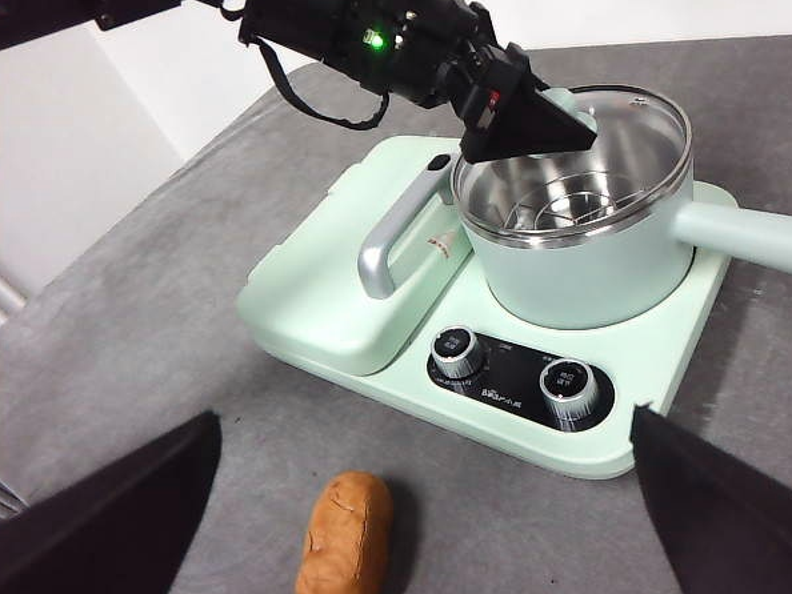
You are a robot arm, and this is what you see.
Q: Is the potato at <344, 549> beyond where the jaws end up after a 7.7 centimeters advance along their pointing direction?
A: yes
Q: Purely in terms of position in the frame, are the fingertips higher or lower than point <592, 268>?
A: In the frame, the fingertips appear lower than point <592, 268>.
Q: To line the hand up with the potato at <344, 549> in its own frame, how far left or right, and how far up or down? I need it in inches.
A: You'd move 2.0 inches left and 8.4 inches down.
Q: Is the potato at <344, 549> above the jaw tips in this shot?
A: No.
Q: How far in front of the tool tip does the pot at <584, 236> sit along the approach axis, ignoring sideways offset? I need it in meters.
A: 0.233 meters.
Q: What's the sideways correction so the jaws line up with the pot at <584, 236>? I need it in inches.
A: Something like 3.6 inches right.
